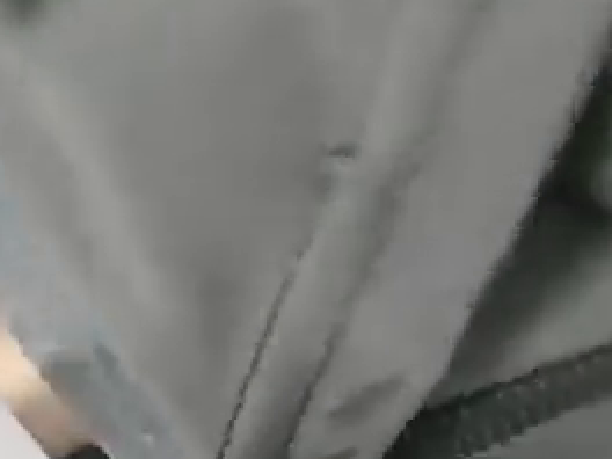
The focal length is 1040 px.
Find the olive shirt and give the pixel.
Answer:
(379, 135)

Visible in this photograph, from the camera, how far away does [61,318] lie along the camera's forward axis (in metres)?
0.203

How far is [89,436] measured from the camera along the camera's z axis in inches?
8.40

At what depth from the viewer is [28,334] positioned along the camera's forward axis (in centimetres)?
20.6

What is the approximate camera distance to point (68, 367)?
0.207m
